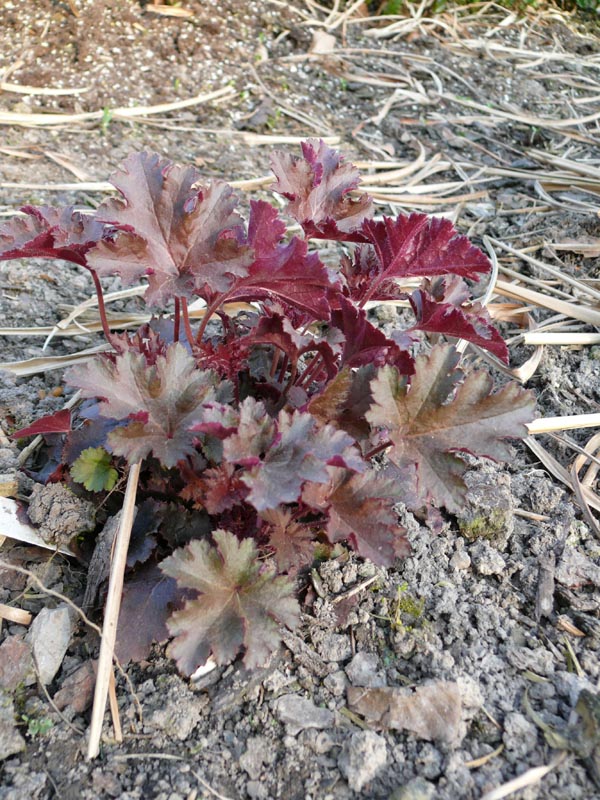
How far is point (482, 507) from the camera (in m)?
0.52
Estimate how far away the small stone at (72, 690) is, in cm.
45.8
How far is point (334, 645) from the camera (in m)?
0.46
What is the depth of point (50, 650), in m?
0.45
